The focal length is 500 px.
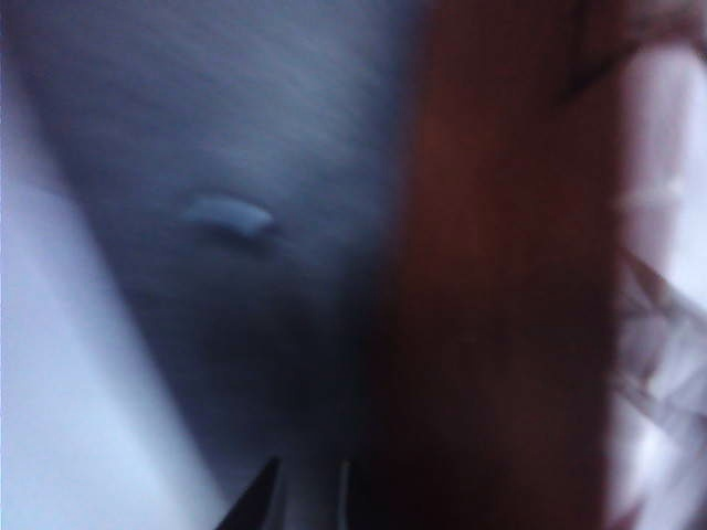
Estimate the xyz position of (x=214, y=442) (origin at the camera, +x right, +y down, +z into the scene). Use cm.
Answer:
(-3.8, 4.5, 12.9)

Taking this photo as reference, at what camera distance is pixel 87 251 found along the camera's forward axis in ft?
0.379

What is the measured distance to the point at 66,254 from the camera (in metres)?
0.126

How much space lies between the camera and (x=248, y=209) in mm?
114

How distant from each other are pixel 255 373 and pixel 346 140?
62mm

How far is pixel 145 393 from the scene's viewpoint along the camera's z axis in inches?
5.10

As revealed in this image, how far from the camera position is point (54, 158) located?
0.111m

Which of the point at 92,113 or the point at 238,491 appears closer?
the point at 92,113

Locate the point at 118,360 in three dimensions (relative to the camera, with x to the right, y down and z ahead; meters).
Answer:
(-0.062, 0.024, 0.129)

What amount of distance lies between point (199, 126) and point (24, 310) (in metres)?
0.065

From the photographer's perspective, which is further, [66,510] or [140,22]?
[66,510]

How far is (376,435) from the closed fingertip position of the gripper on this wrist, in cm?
4.1

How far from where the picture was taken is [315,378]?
0.426ft

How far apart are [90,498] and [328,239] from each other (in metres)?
0.090

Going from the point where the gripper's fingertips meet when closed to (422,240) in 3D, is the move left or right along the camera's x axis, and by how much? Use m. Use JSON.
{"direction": "right", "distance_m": 0.024}

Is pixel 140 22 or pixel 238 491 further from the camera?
pixel 238 491

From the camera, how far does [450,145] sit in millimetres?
120

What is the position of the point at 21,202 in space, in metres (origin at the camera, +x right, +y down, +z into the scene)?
(-0.084, -0.016, 0.124)

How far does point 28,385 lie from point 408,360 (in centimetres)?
9.5

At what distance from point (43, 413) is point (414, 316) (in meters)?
0.096

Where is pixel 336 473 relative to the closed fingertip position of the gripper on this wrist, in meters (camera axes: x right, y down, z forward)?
(0.002, 0.016, 0.037)

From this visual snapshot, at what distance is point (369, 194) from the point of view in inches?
4.76

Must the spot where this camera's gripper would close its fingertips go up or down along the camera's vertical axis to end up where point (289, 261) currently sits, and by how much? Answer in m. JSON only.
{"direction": "up", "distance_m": 0.039}

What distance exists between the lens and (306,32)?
0.357 ft

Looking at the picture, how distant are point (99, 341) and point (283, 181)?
64 mm
